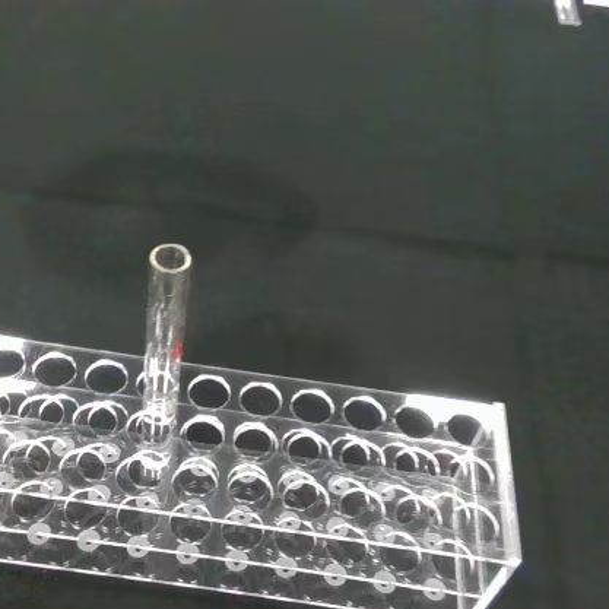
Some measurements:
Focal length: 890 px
### Quick one: depth of the test tube @ 170,259? (Unit: cm) No need to be exact.
35 cm

